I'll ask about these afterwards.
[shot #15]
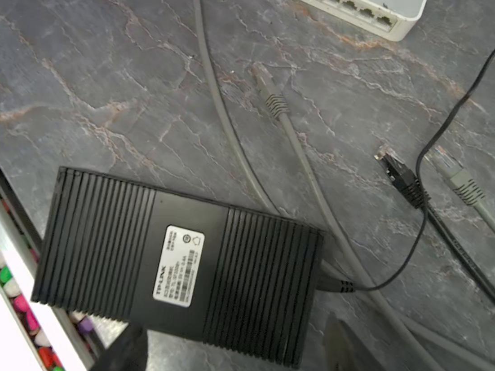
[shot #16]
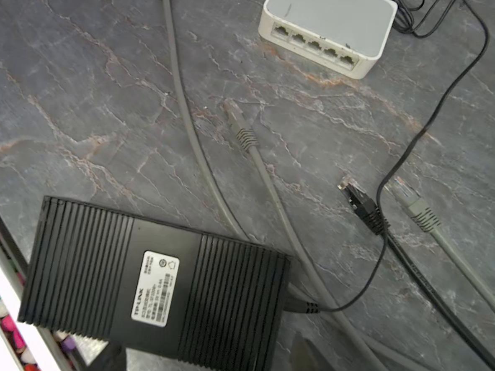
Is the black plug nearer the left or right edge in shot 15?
right
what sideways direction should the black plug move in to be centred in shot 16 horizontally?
left
